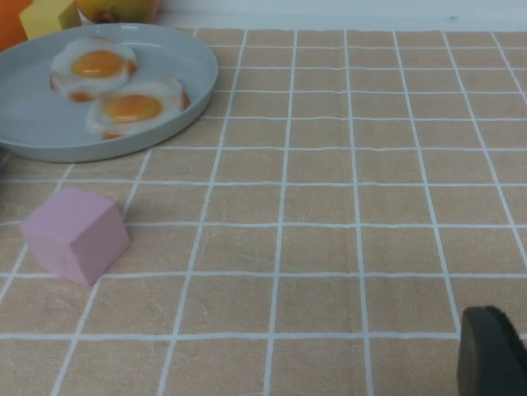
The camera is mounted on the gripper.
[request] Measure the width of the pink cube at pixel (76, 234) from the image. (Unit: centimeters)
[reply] 5.4 centimeters, roughly.
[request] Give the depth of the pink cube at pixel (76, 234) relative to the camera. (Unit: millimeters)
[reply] It's 265 millimeters away.
